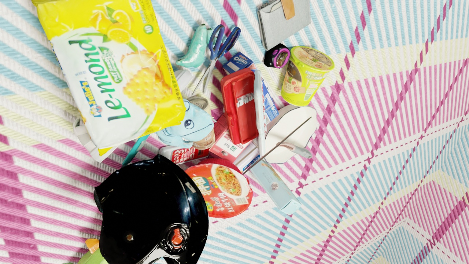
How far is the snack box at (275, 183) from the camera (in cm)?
98.9
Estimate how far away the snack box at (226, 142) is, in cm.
85.1
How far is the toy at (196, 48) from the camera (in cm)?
66.1
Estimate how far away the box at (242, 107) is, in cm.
72.8
